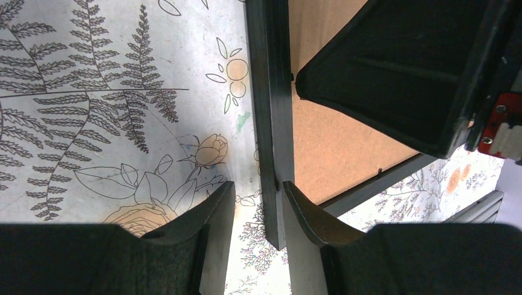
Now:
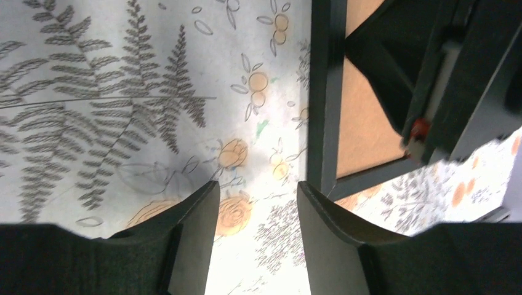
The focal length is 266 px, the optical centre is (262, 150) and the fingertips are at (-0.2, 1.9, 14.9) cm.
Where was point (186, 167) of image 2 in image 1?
[159, 167]
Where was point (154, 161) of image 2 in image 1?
[120, 162]
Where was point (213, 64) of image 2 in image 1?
[183, 50]
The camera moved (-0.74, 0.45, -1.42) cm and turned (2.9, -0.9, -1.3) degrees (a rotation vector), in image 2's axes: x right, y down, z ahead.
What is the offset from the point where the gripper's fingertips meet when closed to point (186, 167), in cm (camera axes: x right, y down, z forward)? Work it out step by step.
In image 1: (159, 167)
Lens distortion: small
Without the rotation = (159, 167) rotated by (-2.9, 0.9, 1.3) degrees = (163, 178)
Disparity in x = 163 - 186 = -23 px
Pixels from centre = 163 - 262 = -99 px
Depth = (focal length × move right - pixels from centre × move ahead) / disparity = (266 × (-0.74) - (-99) × (-1.42)) / (-23) = (-196.84 - 140.58) / (-23) = -337.42 / (-23) = 14.7 cm
Right of the camera = (x - centre x) × depth / focal length = (186 - 262) × 14.7 / 266 = -4.2 cm
Down from the camera = (y - centre y) × depth / focal length = (167 - 150) × 14.7 / 266 = 0.9 cm
From the fingertips = (right, down, depth) - fingertips = (-4.2, 0.9, 14.7) - (-0.2, 1.9, 14.9) = (-4.0, -1.0, -0.2) cm
Between the fingers? maybe
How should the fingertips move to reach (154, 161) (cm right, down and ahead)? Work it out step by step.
In image 1: (120, 162)
Lens distortion: small
Without the rotation = (120, 162) rotated by (-2.9, 0.9, 1.3) degrees = (124, 172)
Disparity in x = 124 - 154 = -30 px
Pixels from centre = 124 - 262 = -138 px
Depth = (focal length × move right - pixels from centre × move ahead) / disparity = (266 × (-0.74) - (-138) × (-1.42)) / (-30) = (-196.84 - 195.96) / (-30) = -392.8 / (-30) = 13.1 cm
Right of the camera = (x - centre x) × depth / focal length = (154 - 262) × 13.1 / 266 = -5.3 cm
Down from the camera = (y - centre y) × depth / focal length = (161 - 150) × 13.1 / 266 = 0.5 cm
From the fingertips = (right, down, depth) - fingertips = (-5.3, 0.5, 13.1) - (-0.2, 1.9, 14.9) = (-5.1, -1.4, -1.8) cm
Between the fingers? no
